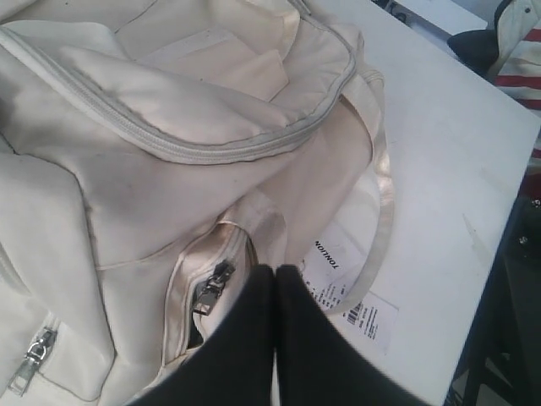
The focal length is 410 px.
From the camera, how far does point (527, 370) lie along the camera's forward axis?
40.3 centimetres

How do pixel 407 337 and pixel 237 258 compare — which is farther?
pixel 407 337

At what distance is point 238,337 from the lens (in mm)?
79

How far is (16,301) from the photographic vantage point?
0.686ft

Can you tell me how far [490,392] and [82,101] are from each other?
1.492 feet

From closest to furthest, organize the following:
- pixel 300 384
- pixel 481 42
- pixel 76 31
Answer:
pixel 300 384, pixel 76 31, pixel 481 42

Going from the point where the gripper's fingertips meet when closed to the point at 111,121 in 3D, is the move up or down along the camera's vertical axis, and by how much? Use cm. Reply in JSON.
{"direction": "up", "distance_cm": 6.0}

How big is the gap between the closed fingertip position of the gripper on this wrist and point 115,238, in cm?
7.8

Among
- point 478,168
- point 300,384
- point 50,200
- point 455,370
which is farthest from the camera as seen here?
point 478,168

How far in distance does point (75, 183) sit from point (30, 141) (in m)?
0.043

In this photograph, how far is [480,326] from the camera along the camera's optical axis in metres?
0.426

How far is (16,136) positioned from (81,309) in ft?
0.274

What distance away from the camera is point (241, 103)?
22.2cm

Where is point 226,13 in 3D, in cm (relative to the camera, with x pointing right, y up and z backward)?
(-4.3, 16.9, -41.5)

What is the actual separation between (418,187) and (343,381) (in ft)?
1.556

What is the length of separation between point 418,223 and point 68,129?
39.0 centimetres

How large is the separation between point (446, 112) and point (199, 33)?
1.312 feet

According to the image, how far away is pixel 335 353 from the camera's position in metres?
0.074

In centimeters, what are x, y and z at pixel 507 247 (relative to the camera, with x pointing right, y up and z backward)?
(26.9, -7.1, -47.6)

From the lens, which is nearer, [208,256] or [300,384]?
[300,384]

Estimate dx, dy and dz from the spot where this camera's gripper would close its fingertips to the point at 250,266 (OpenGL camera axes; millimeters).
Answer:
(-12, -13, -105)

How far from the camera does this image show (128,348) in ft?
0.643

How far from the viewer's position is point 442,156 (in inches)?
21.79

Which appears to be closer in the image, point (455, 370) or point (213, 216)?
point (213, 216)

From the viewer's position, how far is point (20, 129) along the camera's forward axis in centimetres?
19.1

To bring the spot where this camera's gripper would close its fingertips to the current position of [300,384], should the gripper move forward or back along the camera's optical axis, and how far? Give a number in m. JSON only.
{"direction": "back", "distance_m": 0.055}

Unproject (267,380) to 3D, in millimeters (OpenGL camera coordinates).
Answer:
(0, -31, -67)
